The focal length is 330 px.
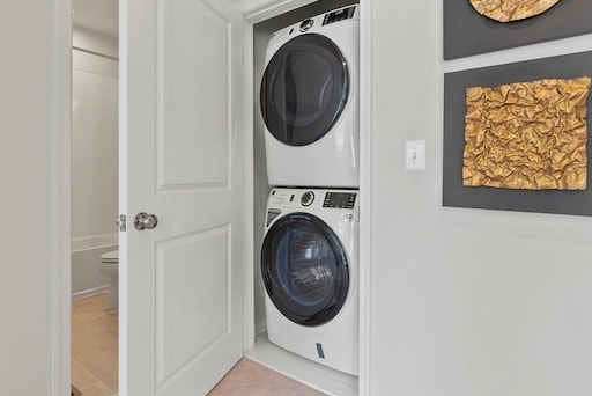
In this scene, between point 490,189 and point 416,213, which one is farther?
point 416,213

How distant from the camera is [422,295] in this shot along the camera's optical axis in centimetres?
122

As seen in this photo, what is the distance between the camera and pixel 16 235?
49.9 inches

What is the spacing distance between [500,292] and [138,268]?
1217 mm

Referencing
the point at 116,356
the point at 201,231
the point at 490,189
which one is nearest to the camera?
the point at 490,189

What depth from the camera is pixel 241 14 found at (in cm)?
176

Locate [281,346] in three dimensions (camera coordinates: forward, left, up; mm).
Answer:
(1922, 72, -839)

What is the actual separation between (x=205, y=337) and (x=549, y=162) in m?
1.53

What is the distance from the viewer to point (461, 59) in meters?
1.07

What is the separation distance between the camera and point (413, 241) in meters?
1.23

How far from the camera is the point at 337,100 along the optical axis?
155 centimetres

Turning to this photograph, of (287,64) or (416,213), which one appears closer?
(416,213)

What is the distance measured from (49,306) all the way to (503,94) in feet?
5.94

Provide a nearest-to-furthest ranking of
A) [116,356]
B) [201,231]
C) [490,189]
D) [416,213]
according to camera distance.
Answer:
[490,189]
[416,213]
[201,231]
[116,356]

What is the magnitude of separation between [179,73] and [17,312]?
104cm

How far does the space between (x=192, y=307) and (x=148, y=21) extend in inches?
44.8

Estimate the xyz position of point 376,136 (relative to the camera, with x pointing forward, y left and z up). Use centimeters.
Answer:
(131, -33, 26)

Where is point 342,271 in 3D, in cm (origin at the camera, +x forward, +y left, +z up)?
(155, -23, -34)

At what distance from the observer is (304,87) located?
5.55ft

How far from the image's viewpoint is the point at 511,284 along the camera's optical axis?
102 centimetres

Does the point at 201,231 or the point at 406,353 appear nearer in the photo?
the point at 406,353

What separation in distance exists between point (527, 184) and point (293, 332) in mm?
1362

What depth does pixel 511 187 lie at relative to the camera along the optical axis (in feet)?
3.22
